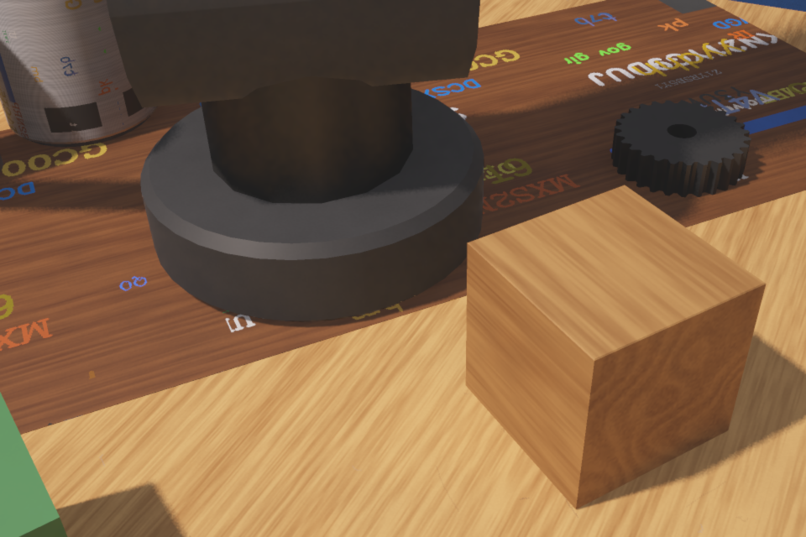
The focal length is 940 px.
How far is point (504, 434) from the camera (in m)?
0.294
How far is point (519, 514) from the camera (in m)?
0.270
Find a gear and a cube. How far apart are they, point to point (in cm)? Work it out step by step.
Gear: pixel (680, 148), depth ≈ 39.7 cm
Cube: pixel (606, 339), depth ≈ 24.0 cm
Difference in the image plane ≈ 9.5 cm
Depth difference = 39.7 - 24.0 = 15.7 cm
Straight-line distance = sqrt(difference in the image plane^2 + depth difference^2) = sqrt(9.5^2 + 15.7^2) = 18.4 cm
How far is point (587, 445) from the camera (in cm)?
25.4
